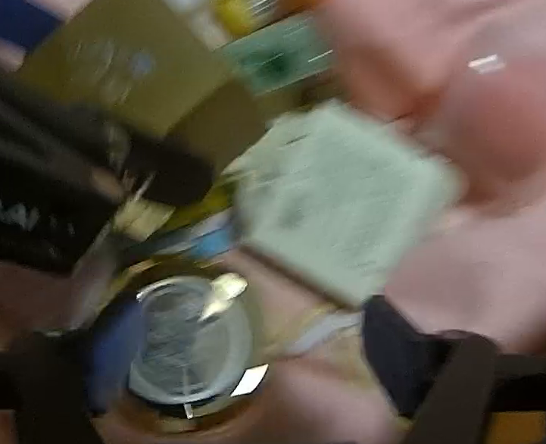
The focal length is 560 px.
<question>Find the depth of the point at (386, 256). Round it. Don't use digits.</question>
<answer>Twenty-three centimetres</answer>
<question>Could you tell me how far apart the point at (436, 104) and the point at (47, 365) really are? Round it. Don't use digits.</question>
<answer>Nineteen centimetres</answer>
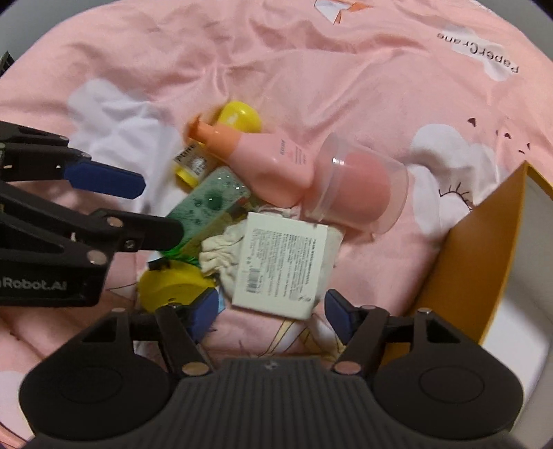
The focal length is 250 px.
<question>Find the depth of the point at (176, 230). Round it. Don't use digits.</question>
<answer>Thirteen centimetres</answer>
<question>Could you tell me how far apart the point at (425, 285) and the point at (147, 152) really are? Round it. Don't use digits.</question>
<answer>Twenty-six centimetres</answer>
